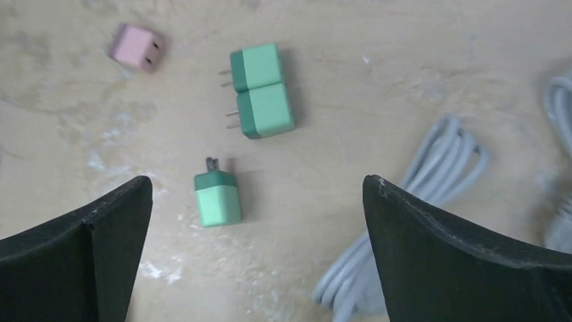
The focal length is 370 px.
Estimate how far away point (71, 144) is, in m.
0.41
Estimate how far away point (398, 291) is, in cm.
11.1
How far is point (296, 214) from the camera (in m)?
0.33
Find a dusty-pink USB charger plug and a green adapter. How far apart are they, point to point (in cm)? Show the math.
Dusty-pink USB charger plug: pixel (138, 45), depth ~ 38.0 cm
Green adapter: pixel (215, 183), depth ~ 30.9 cm
Offset in the image plane ~ 16.2 cm
Depth offset = 38.0 - 30.9 = 7.1 cm
Distance = sqrt(offset in the image plane**2 + depth offset**2) = sqrt(16.2**2 + 7.1**2) = 17.7 cm
